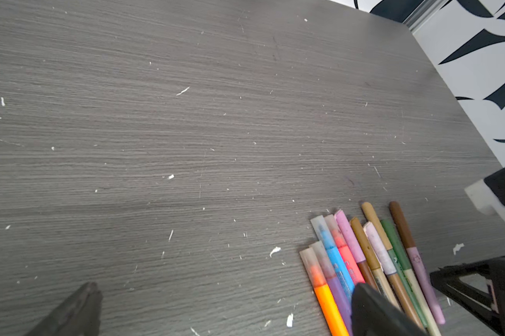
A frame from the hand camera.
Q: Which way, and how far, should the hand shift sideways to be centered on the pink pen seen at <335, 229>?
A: Right 13.6cm
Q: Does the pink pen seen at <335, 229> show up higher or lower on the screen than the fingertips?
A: Higher
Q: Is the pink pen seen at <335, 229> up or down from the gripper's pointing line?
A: Down
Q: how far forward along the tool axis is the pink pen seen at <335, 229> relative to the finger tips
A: 17.2cm
